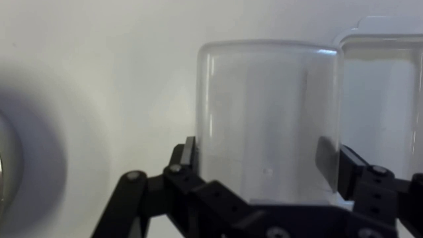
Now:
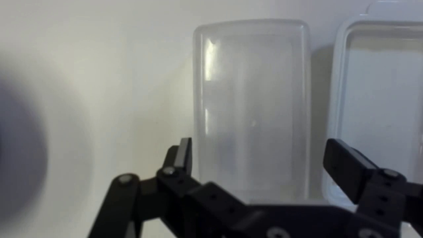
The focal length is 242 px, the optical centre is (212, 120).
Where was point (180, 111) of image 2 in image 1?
[190, 123]
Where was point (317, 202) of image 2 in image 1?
[321, 202]
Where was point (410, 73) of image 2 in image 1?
[400, 80]
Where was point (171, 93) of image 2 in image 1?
[180, 106]
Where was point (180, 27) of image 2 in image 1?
[188, 45]
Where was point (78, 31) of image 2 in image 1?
[93, 53]
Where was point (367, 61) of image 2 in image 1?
[360, 70]
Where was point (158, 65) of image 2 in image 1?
[168, 81]
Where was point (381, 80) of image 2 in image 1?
[374, 87]
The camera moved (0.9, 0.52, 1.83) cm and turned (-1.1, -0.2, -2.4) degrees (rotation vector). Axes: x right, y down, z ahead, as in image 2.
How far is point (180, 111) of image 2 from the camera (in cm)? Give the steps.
Same point in image 1: (190, 123)
Lens distortion: small
Corrected for the turn = (190, 123) rotated by (1.1, 0.2, 2.4) degrees = (191, 117)
Disparity in x = 191 - 180 = 11 px
Pixels from centre = 191 - 212 = -21 px
Depth = (focal length * move right - pixels from centre * move ahead) / disparity = (242 * 0.9 - (-21) * 1.83) / 11 = (217.8 - (-38.43)) / 11 = 256.23 / 11 = 23.3 cm
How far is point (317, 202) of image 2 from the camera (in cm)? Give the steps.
Same point in image 1: (321, 202)
Lens distortion: small
Corrected for the turn = (321, 202) rotated by (1.1, 0.2, 2.4) degrees = (318, 201)
Disparity in x = 318 - 317 = 1 px, too small to triangulate
Depth ≈ 23.0 cm
